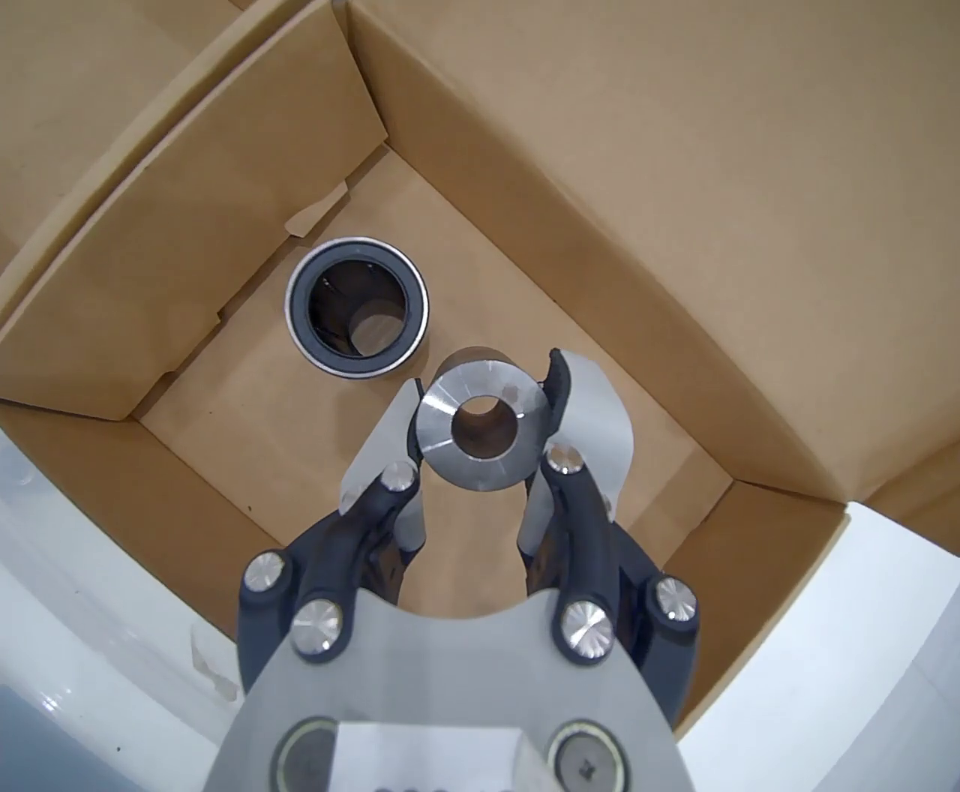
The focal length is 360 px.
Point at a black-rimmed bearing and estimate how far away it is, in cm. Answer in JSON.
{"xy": [298, 310], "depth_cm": 12.8}
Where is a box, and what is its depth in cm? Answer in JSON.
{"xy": [601, 187], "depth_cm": 13.1}
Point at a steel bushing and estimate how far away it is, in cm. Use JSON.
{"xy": [438, 419], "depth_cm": 10.5}
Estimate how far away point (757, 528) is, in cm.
18.2
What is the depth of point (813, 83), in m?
0.099
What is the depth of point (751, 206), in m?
0.118
